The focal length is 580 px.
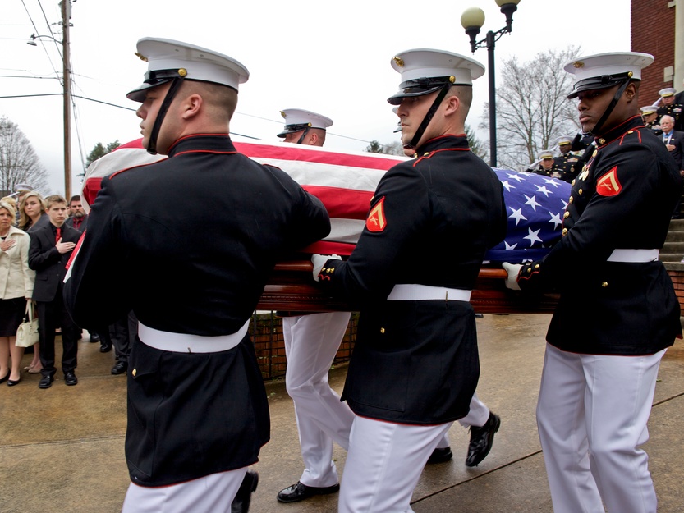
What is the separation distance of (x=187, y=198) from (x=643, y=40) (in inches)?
639

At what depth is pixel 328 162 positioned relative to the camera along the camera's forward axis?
262cm

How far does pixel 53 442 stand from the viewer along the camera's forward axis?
3756 mm

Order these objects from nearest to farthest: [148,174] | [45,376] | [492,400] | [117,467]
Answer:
[148,174] → [117,467] → [492,400] → [45,376]

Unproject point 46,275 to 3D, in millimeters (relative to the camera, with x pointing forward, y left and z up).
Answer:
(5221, 2700, -172)

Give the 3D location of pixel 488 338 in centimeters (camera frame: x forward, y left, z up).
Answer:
(624, -157, -88)

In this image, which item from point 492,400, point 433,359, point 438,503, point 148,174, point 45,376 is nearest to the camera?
point 148,174

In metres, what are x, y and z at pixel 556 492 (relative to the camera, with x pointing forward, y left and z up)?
(2.32, -0.86, -0.94)

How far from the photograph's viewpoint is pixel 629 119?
89.6 inches

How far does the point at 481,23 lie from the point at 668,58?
28.8ft

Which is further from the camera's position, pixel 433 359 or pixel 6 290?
pixel 6 290

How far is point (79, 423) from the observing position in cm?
412

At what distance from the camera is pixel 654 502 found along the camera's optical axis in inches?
81.9

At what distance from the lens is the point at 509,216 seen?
2.61m

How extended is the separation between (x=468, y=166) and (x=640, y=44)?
50.5 feet

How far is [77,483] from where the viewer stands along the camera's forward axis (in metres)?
3.11

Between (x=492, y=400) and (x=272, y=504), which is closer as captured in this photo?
(x=272, y=504)

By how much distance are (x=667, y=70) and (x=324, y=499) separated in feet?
47.6

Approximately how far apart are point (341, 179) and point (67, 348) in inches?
153

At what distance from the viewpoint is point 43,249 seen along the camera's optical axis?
5.21 m

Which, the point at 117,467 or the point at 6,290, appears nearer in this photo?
the point at 117,467

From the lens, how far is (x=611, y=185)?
2098mm

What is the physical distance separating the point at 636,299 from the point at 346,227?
115 centimetres
